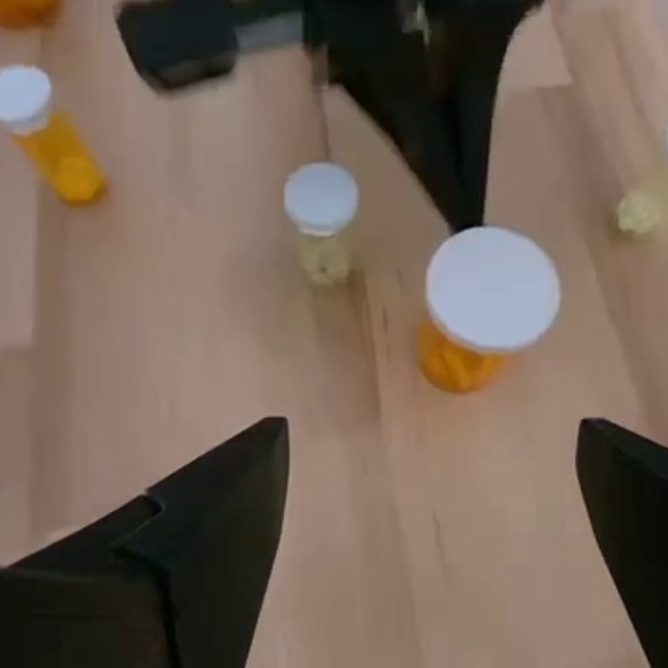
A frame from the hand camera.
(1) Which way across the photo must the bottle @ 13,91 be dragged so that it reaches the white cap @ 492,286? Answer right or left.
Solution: right
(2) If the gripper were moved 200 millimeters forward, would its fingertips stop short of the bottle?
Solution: no
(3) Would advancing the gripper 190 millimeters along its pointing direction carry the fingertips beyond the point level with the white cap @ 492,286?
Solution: yes
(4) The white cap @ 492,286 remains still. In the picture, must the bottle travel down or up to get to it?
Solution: down
